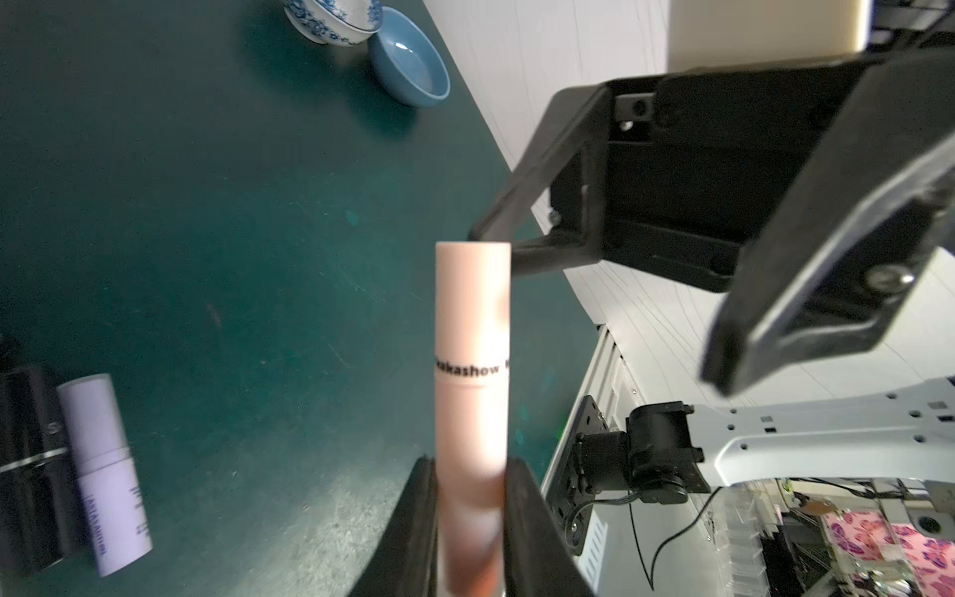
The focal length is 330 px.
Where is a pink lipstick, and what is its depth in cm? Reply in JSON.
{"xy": [471, 362], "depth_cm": 7.6}
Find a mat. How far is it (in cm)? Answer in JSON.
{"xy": [207, 207], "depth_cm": 22.7}
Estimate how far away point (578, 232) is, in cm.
14.7
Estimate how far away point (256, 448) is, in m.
0.203
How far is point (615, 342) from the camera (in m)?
0.678
